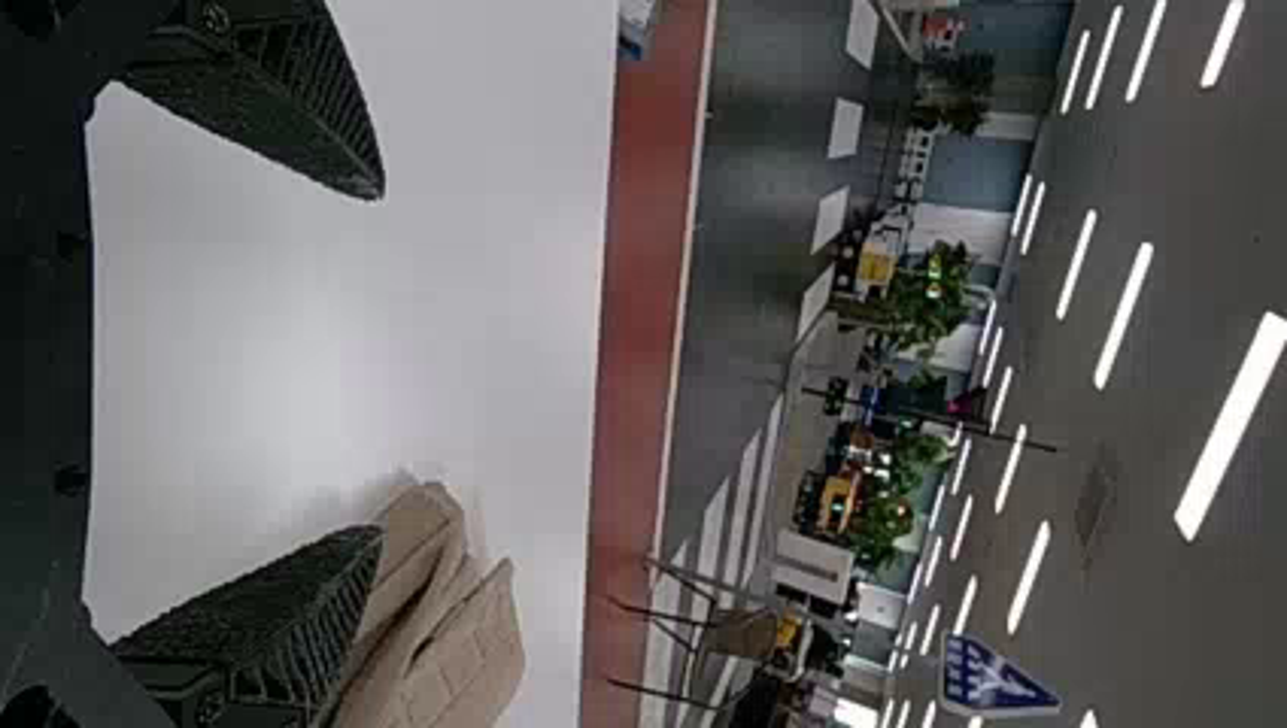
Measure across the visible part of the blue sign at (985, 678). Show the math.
Physical size ≈ 43.3 cm
Endpoints: (942, 673), (1041, 685)
Size in the image = √((1041 − 942)² + (685 − 673)²) = 100 px
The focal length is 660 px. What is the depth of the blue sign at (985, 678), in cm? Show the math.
Depth = focal length × physical size / size in the image = 660 × 43.3 / 100 = 285.8 cm
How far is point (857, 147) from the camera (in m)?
8.21
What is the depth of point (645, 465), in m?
3.39
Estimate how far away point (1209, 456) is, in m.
3.46
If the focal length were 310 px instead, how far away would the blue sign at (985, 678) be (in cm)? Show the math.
Depth = focal length × physical size / size in the image = 310 × 43.3 / 100 = 134.2 cm
